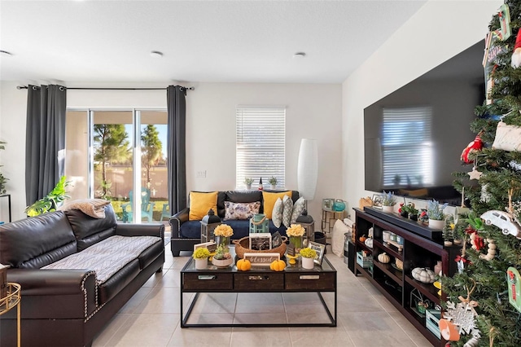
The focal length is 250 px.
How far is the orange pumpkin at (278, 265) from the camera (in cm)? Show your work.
Edge pixels: (269, 265), (286, 265)
True size ≈ 13.6 cm
Apparent size = 286 - 269 = 17 px
Distance from the camera = focal length · true size / apparent size = 250 · 13.6 / 17 = 200.0 cm
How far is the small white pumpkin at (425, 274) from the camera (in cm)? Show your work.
Edge pixels: (411, 274), (436, 276)
True size ≈ 19.0 cm
Apparent size = √((436 - 411)² + (276 - 274)²) = 25 px
Distance from the camera = focal length · true size / apparent size = 250 · 19.0 / 25 = 190.0 cm
